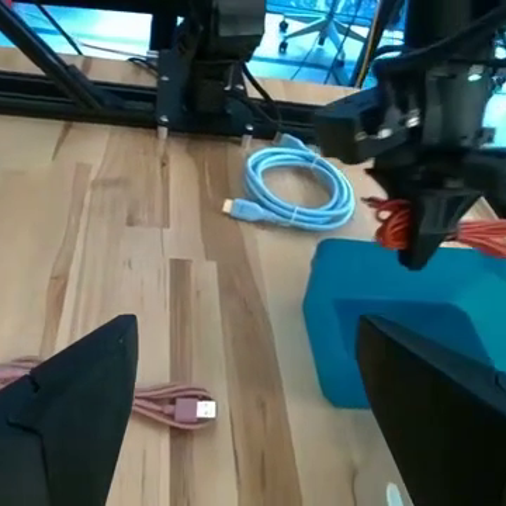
Along where the gripper points, the separation between its tips and the blue bin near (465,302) is 28.4 centimetres.
Aligning the TCP with the blue bin requires a shift to the right.
